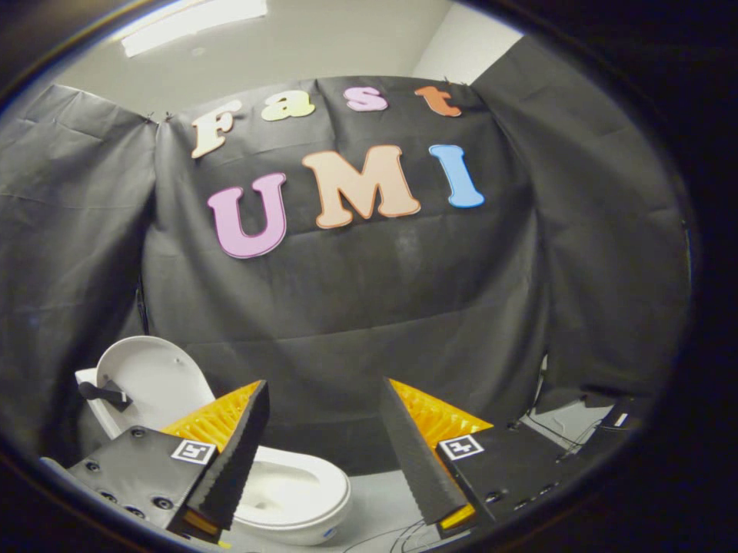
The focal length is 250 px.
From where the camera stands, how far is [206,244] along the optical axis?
0.727m

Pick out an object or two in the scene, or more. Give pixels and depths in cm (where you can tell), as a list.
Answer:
- black cloth wall (368, 307): 74.5 cm
- small dark handle (103, 394)
- toilet bowl (296, 491)

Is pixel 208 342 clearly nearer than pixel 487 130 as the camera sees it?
Yes

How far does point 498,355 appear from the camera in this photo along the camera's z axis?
77.6 centimetres

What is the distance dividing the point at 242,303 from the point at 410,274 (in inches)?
21.07

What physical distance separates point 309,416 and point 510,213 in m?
1.093

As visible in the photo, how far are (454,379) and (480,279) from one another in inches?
15.41

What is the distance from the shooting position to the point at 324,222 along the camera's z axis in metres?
0.733

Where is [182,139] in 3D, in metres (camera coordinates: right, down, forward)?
(-0.780, -0.729, 0.718)

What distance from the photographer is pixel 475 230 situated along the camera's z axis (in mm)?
796

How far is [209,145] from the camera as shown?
0.726 meters

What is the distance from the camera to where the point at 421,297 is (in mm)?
765

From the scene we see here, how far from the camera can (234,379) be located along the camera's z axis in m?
0.675

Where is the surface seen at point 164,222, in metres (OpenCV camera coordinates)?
(-0.770, -0.256, 0.709)

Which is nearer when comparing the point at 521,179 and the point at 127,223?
the point at 127,223

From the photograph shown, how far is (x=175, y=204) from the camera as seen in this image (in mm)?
723

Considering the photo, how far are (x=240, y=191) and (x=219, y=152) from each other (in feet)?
0.836
